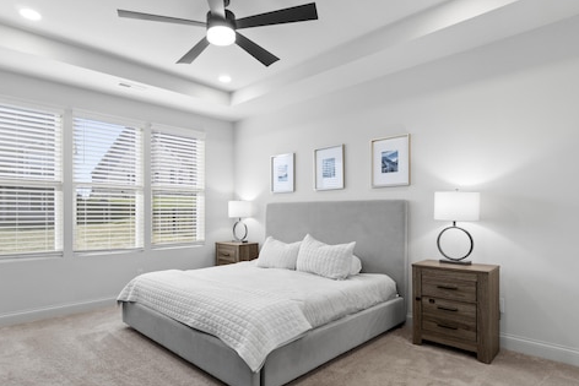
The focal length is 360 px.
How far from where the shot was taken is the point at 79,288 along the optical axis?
4.17 m

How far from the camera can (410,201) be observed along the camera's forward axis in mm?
3961

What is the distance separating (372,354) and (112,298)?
332cm

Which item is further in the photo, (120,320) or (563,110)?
(120,320)

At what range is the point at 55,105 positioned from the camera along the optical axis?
4.09 metres

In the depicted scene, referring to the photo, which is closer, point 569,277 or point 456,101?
point 569,277

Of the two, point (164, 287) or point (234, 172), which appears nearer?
point (164, 287)

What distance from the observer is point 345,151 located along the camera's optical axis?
454 cm

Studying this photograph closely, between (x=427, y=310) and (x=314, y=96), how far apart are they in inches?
118

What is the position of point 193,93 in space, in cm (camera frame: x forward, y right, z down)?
(472, -128, -131)

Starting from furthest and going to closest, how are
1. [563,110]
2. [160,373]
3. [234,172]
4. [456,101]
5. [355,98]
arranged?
[234,172], [355,98], [456,101], [563,110], [160,373]

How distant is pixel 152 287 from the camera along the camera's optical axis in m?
3.22

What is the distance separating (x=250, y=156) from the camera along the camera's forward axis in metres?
5.76

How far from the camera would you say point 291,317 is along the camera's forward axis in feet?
8.26

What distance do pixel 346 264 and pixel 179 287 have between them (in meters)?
1.67

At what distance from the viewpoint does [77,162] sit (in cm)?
428

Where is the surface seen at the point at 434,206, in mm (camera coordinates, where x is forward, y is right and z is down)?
(3411, 1341, 133)

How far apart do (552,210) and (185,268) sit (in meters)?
4.42

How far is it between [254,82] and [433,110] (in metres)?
2.29

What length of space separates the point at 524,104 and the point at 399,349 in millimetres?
2403

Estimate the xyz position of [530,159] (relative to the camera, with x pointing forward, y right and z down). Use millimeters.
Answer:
(3211, 2054, -275)

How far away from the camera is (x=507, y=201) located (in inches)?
130

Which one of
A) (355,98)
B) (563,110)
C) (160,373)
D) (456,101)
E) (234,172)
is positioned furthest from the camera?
(234,172)
